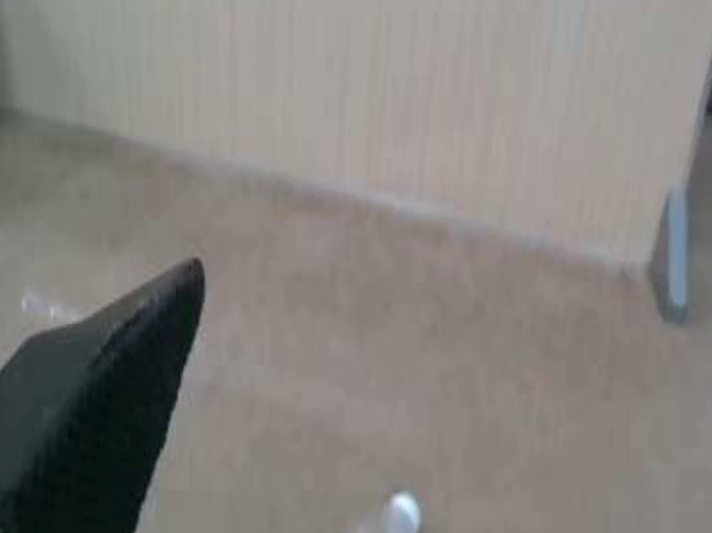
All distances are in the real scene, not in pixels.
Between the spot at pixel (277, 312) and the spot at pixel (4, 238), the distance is 40.2 centimetres.
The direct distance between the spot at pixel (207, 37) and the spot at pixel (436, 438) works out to 69.9 centimetres.
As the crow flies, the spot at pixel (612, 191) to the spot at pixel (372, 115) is 41.0 centimetres.
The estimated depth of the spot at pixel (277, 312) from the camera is 84.3 centimetres.
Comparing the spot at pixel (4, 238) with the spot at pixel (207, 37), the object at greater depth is the spot at pixel (207, 37).
